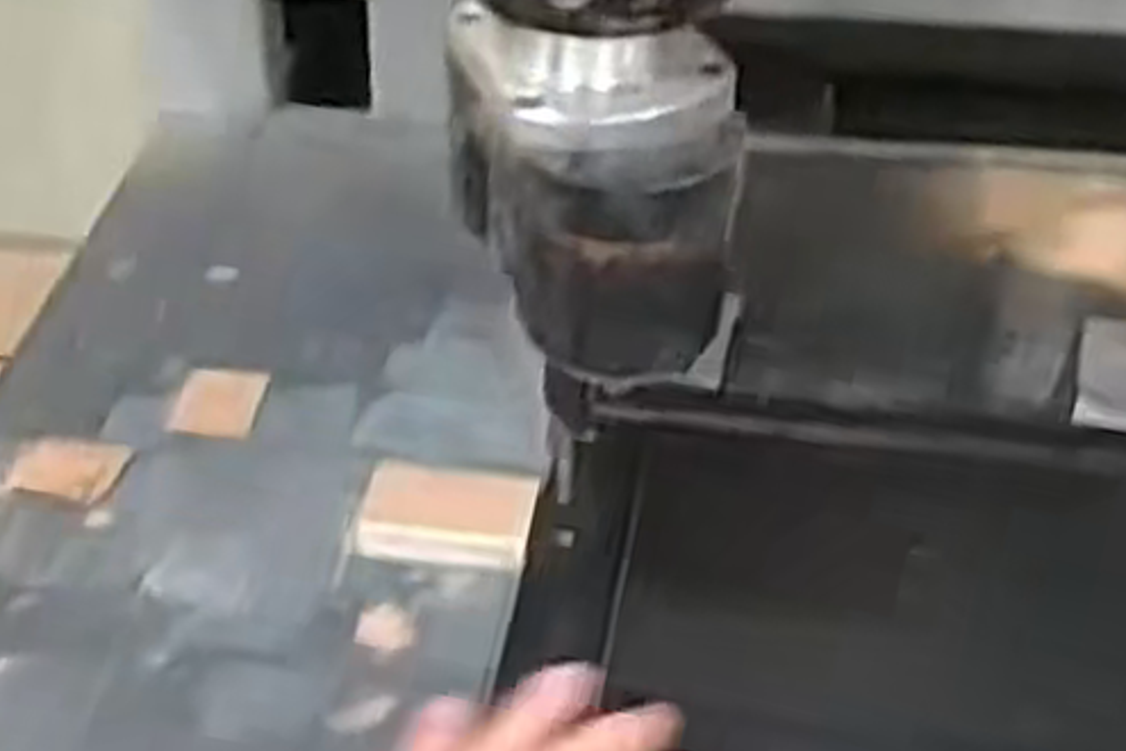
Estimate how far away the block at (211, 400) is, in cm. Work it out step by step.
Endpoints: (171, 405), (262, 405)
Physical size ≈ 4.1 cm
Apparent size = 262 - 171 = 91 px
Focal length ≈ 1640 px
Distance from the camera = focal length · physical size / apparent size = 1640 · 4.1 / 91 = 73.9 cm
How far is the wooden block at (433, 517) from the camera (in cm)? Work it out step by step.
Endpoints: (355, 509), (529, 527)
Physical size ≈ 7.1 cm
Apparent size = √((529 - 355)² + (527 - 509)²) = 175 px
Distance from the camera = focal length · physical size / apparent size = 1640 · 7.1 / 175 = 66.5 cm
